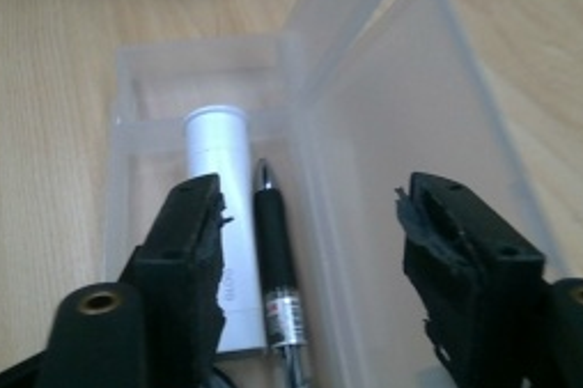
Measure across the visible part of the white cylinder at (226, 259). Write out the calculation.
True span ≈ 9.1 cm
Opposite edges: (213, 106), (234, 351)
Apparent span = √((234 − 213)² + (351 − 106)²) = 246 px
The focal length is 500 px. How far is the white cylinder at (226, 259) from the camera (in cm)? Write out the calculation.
Depth = focal length × true span ÷ apparent span = 500 × 9.1 ÷ 246 = 18.5 cm
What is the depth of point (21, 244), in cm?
18.7
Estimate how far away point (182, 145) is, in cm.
21.0
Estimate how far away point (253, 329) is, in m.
0.161
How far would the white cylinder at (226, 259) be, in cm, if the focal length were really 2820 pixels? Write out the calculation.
Depth = focal length × true span ÷ apparent span = 2820 × 9.1 ÷ 246 = 104.3 cm
